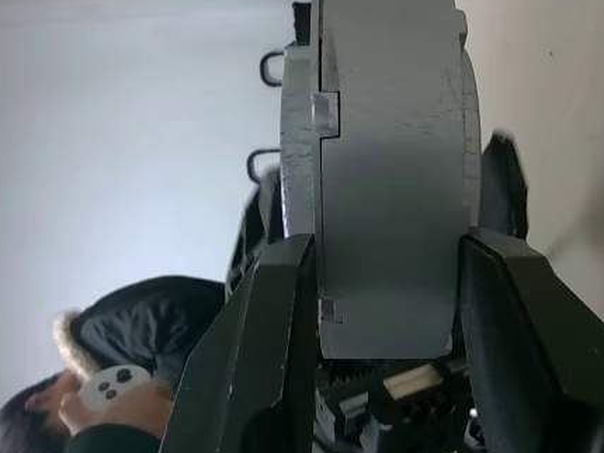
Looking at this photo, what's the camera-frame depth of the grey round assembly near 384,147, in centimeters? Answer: Depth: 9.1 cm.
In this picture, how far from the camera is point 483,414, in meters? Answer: It's about 0.082 m away.
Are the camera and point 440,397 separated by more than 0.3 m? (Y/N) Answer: N.
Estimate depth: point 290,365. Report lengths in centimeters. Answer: 6.6 cm from the camera.
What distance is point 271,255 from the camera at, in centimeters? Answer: The camera is 8.8 cm from point 271,255.
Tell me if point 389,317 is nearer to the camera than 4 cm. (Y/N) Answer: N.
